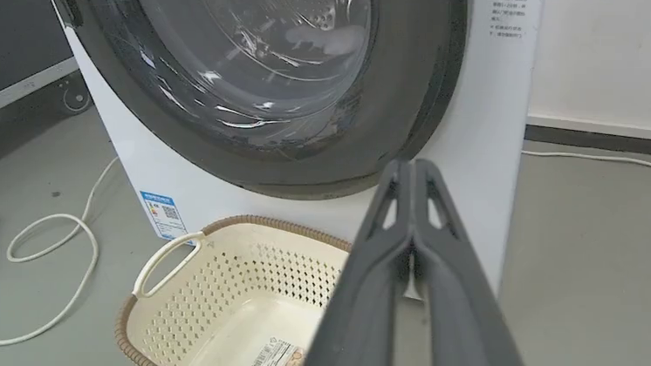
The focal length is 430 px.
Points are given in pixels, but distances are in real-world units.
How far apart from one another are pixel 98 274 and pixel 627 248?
0.949 m

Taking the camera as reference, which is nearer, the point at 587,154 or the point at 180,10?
the point at 180,10

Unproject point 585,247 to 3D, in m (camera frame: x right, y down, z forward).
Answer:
(0.465, 0.120, 0.708)

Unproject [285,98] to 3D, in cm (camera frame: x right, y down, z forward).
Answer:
(-4.9, -10.8, 55.0)

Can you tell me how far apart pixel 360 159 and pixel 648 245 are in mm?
597

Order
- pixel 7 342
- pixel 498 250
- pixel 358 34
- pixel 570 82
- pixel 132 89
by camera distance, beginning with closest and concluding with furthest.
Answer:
1. pixel 358 34
2. pixel 498 250
3. pixel 132 89
4. pixel 7 342
5. pixel 570 82

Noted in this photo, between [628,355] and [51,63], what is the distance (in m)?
1.487

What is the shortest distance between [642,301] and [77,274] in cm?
97.2

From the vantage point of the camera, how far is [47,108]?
1.465m

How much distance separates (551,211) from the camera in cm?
79.0

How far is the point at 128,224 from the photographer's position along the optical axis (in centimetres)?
95.5

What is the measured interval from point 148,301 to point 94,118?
976 mm

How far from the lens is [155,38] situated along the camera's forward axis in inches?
21.86

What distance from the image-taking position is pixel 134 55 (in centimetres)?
55.7

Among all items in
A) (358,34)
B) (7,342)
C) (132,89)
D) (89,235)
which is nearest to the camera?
(358,34)

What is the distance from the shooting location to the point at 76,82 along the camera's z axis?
1.391 metres

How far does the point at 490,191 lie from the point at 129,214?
2.564ft

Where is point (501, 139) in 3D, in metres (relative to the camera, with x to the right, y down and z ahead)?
(0.184, -0.045, 0.425)

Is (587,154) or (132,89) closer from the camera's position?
(132,89)

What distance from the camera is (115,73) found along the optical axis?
22.75 inches

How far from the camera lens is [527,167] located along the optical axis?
2.963 feet

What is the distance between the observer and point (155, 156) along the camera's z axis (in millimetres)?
703
